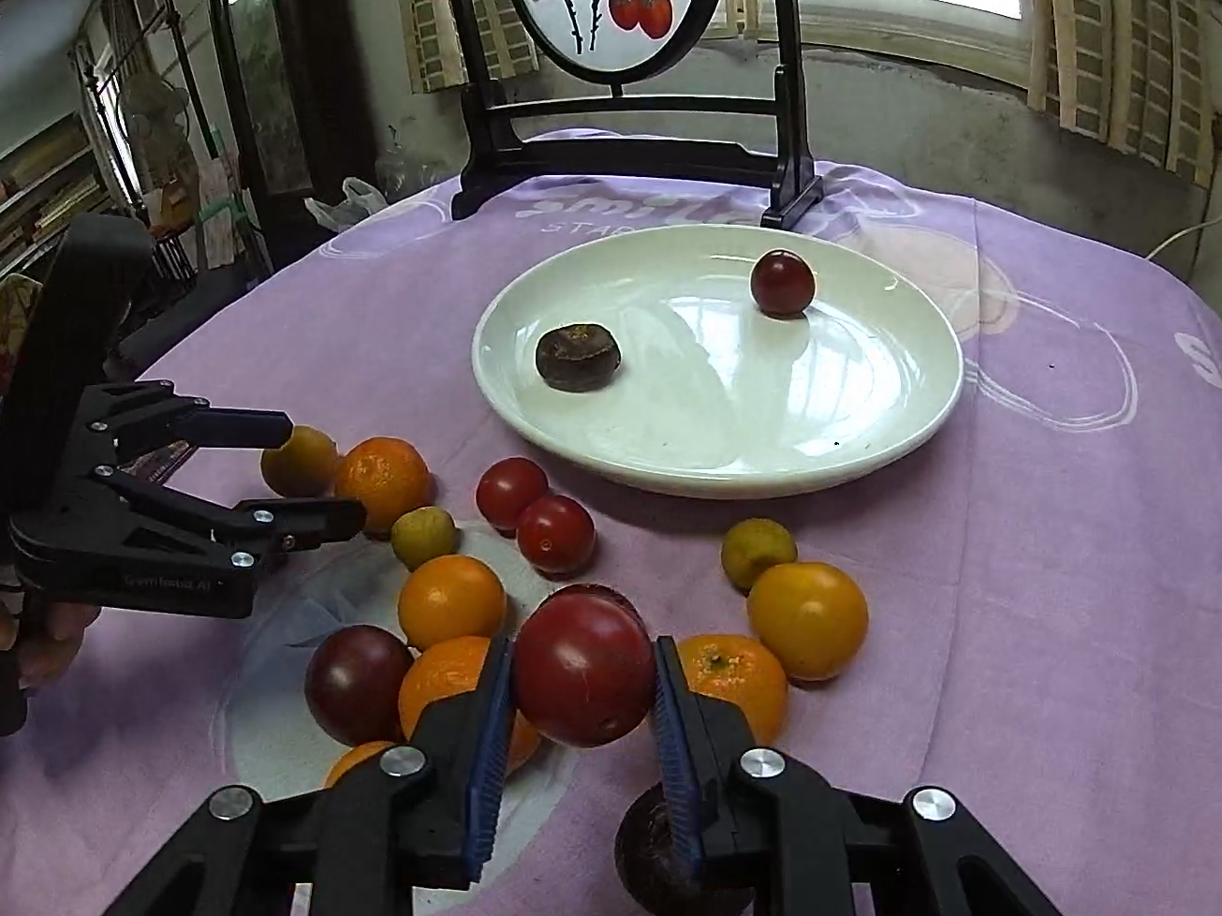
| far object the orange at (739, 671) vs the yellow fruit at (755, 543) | The yellow fruit |
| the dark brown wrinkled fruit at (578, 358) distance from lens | 27.6 cm |
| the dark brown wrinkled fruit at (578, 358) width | 4.2 cm |
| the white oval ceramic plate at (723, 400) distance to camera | 27.3 cm |
